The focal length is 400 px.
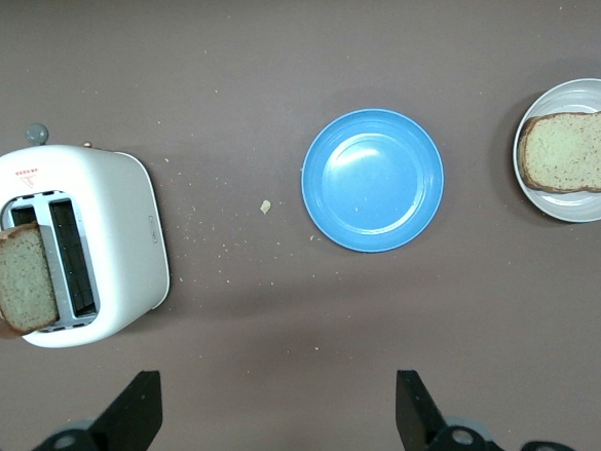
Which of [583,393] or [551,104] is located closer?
[551,104]

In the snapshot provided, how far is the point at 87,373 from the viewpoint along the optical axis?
60.5 centimetres

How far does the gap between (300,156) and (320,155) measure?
0.03m

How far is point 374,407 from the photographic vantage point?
606 millimetres

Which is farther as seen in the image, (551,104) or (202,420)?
(202,420)

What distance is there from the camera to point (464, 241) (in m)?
0.58

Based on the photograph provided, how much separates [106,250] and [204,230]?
0.563 feet

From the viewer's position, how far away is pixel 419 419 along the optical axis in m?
0.12

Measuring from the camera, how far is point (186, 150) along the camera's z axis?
0.58 metres

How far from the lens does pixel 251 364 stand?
0.60 m

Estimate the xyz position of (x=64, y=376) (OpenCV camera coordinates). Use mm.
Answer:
(-361, 231, 606)

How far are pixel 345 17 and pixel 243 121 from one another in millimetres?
205

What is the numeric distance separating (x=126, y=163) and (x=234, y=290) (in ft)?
0.76

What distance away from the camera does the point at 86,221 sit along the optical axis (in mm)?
425

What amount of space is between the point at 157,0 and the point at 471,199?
53.1cm

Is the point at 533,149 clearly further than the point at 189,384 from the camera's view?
No

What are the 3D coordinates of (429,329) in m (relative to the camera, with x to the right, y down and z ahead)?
(0.195, 0.157, 0.595)

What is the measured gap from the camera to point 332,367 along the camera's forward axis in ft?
1.97

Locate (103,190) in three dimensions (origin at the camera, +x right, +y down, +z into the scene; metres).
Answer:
(-0.216, -0.038, 0.437)

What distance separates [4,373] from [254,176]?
48.7 centimetres

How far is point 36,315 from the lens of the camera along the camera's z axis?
0.41 metres
